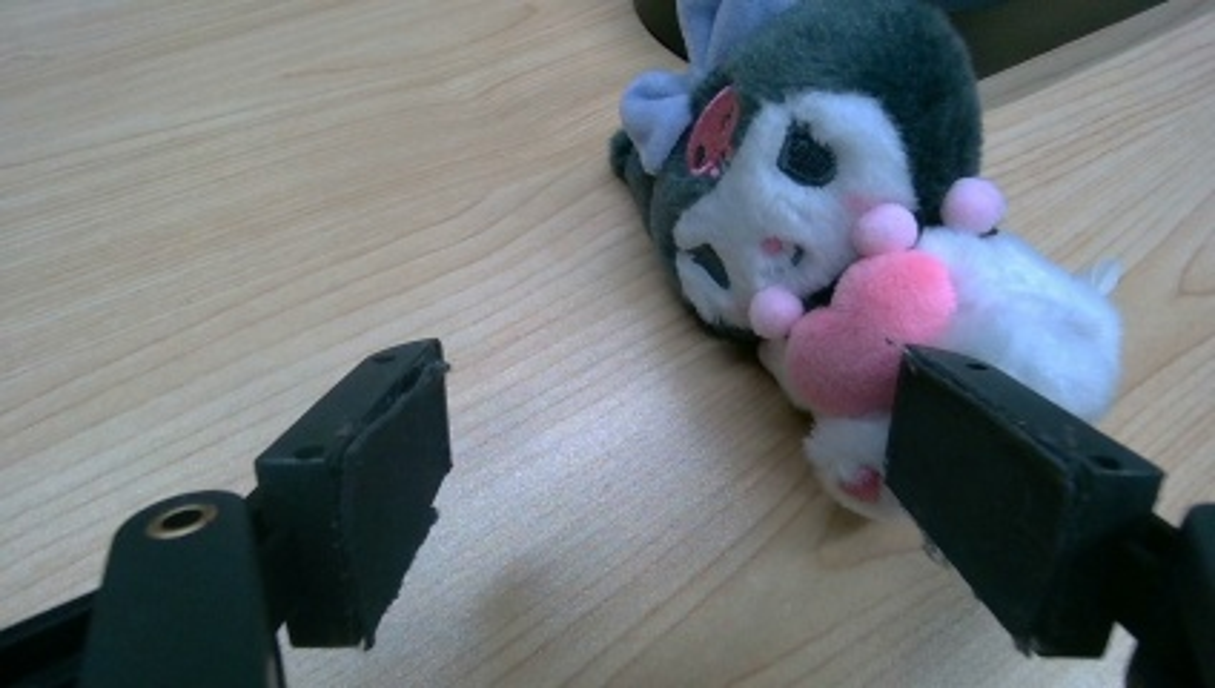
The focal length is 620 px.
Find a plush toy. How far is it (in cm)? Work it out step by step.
Location: (795, 150)
Endpoints: (710, 329), (978, 147)
Size in the image = sqrt((978 - 710)^2 + (329 - 147)^2) = 324 px
True size: about 6.6 cm
Depth = focal length * true size / size in the image = 620 * 6.6 / 324 = 12.6 cm
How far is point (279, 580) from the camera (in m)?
0.067
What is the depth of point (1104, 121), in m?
0.204
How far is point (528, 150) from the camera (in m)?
0.194
